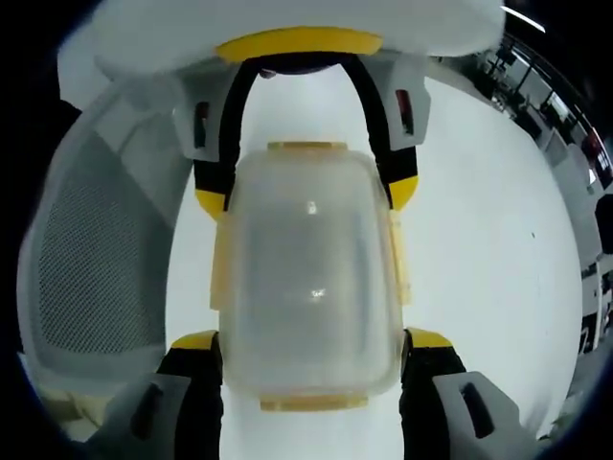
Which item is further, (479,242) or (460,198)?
(460,198)

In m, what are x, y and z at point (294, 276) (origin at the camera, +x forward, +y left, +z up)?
(0.144, 0.011, -0.029)

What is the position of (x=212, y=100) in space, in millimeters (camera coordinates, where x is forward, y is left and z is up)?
(68, 44, 61)

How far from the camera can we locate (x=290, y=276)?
0.473 feet

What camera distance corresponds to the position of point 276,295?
0.139 metres

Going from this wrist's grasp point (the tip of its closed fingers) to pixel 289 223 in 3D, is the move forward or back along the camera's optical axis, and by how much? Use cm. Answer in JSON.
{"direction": "forward", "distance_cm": 2.9}

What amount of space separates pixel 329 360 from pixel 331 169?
0.154 metres

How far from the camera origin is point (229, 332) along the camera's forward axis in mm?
124

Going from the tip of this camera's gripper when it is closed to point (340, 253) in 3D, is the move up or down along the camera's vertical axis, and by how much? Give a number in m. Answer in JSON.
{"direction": "up", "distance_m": 0.043}

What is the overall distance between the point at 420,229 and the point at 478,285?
0.363 ft

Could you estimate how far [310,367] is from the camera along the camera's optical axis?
12.0 centimetres

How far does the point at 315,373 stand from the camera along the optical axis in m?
0.118

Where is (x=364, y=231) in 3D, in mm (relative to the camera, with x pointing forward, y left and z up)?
(155, -42, 4)

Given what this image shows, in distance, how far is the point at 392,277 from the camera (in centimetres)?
14.1

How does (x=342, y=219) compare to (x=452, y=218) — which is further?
(x=452, y=218)

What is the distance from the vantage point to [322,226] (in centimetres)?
15.7

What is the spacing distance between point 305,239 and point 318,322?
0.063 meters

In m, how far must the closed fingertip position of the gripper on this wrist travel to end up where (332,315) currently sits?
0.008

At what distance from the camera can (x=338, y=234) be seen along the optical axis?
0.508 ft

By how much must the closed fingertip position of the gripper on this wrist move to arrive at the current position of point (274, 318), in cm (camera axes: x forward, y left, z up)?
(0.5, 3.6, -0.2)

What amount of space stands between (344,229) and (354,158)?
69mm

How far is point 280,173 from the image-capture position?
0.548ft

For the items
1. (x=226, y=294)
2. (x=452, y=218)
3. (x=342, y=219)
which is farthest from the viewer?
(x=452, y=218)

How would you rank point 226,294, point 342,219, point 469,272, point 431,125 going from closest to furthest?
point 226,294 < point 342,219 < point 469,272 < point 431,125

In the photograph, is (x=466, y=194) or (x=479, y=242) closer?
(x=479, y=242)

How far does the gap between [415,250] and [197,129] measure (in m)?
0.217
